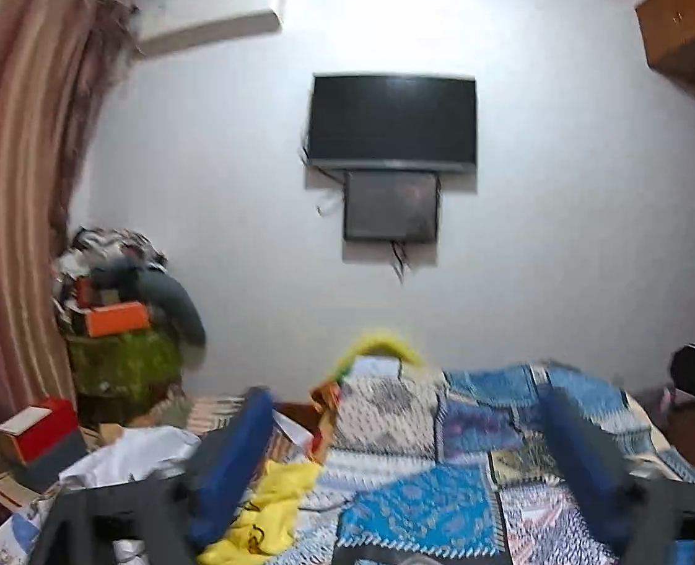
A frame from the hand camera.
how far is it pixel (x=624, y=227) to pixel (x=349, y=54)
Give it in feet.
I'd say 5.2 ft.
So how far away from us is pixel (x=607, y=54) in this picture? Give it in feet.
It's 4.6 ft away.
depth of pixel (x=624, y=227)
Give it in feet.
It's roughly 4.9 ft from the lens.
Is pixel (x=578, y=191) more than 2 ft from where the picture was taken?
Yes.
